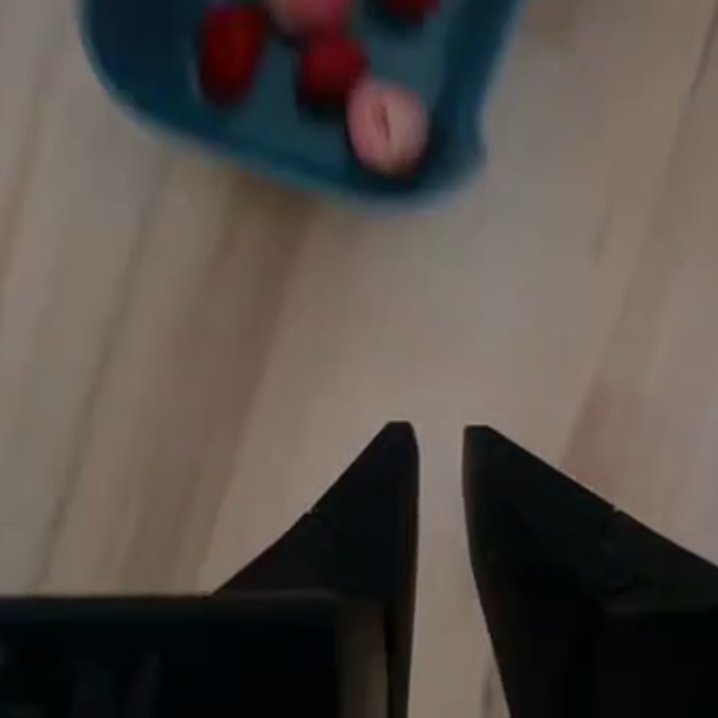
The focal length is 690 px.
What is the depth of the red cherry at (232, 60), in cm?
19.3
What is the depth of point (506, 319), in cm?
23.4
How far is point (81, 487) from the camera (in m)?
0.223
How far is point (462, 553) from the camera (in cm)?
24.1
